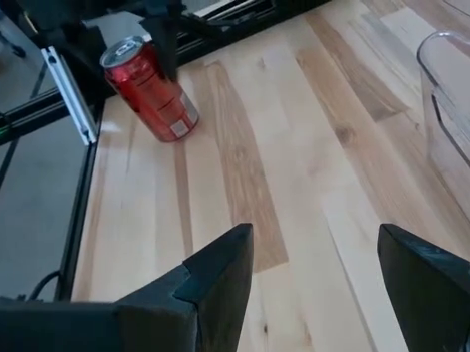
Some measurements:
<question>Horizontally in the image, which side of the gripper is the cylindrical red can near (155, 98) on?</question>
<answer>left</answer>
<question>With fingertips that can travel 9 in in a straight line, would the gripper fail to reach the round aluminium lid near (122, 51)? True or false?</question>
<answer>True.</answer>
